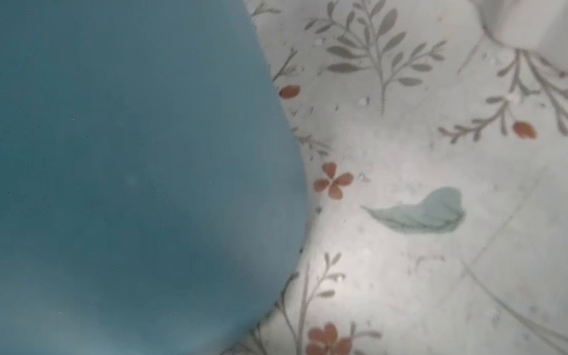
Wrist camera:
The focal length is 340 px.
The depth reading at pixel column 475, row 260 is 10.6 centimeters.
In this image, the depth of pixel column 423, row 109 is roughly 12.4 centimeters.
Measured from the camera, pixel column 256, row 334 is 10.7 centimeters away.
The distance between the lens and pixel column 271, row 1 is 15.4 centimeters.
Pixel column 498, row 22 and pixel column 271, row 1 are 8.4 centimeters apart.
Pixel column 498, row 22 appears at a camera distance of 12.2 centimeters.
